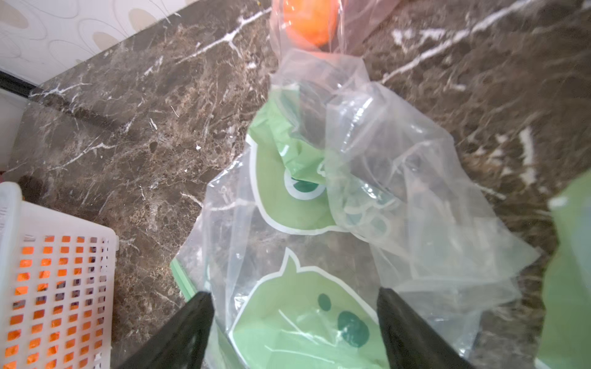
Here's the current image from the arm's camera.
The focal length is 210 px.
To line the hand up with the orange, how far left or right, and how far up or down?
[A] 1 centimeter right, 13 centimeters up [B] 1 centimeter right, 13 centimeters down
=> A
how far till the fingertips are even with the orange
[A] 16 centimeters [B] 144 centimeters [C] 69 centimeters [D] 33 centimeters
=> A
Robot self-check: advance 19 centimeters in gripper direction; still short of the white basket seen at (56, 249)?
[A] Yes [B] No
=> B
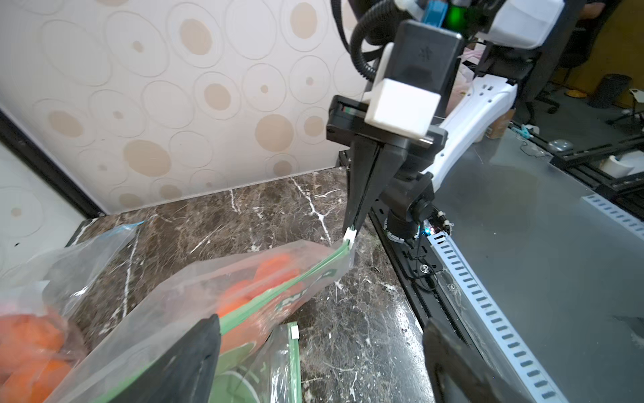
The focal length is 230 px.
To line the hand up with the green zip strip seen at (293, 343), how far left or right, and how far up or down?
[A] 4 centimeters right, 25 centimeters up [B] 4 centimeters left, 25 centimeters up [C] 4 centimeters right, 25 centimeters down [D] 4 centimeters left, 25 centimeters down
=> D
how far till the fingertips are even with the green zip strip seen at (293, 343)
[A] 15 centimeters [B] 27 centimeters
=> A
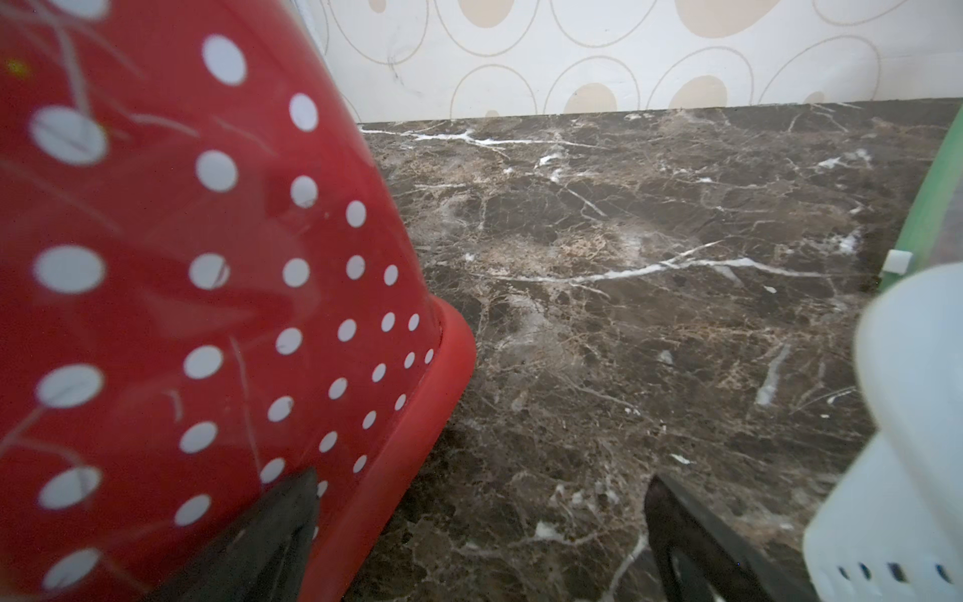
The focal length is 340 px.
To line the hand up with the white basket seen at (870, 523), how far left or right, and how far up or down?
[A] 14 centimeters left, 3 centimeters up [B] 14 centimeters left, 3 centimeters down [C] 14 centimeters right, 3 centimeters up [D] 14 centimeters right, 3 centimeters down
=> D
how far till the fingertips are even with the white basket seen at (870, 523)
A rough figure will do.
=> 1 centimeter
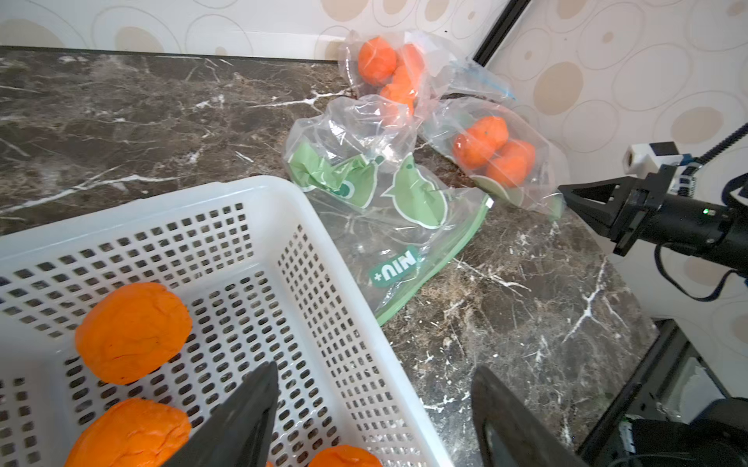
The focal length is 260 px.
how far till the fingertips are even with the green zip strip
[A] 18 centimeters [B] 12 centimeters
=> A
